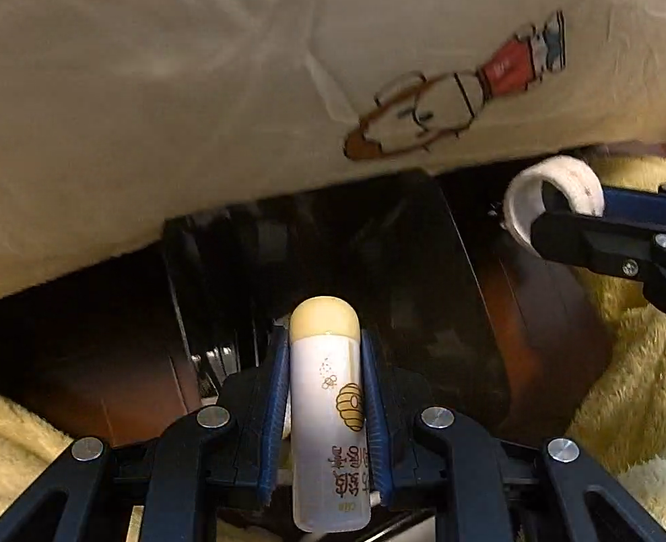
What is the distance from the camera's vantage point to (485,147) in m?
0.252

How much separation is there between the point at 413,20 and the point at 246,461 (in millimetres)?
137

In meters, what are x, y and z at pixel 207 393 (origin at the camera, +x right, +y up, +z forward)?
(-0.069, -0.068, 0.216)

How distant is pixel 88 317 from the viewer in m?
0.348

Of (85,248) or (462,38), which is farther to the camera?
(85,248)

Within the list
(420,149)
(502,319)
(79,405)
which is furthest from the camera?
(502,319)

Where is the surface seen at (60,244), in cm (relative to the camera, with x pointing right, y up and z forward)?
(-12.9, 1.0, 16.6)

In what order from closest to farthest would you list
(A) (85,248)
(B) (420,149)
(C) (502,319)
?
(A) (85,248)
(B) (420,149)
(C) (502,319)

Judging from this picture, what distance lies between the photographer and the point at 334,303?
119 mm

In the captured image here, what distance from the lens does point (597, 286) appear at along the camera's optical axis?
377 mm

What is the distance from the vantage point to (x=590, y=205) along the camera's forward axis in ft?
0.407

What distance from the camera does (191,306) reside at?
0.734 ft

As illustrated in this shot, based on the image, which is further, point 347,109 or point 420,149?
point 420,149

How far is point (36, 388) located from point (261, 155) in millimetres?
335

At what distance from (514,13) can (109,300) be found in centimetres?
39.3

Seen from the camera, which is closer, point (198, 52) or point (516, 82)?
point (198, 52)

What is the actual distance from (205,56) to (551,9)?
0.460 ft

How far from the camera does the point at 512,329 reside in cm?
51.7

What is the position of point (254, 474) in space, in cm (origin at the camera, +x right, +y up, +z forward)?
(-1.4, -3.9, 7.0)

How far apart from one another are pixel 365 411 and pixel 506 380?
200 millimetres

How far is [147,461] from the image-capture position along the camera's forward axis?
7.2 centimetres

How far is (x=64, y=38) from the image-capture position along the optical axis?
76 millimetres

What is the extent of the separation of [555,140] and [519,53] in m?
0.146
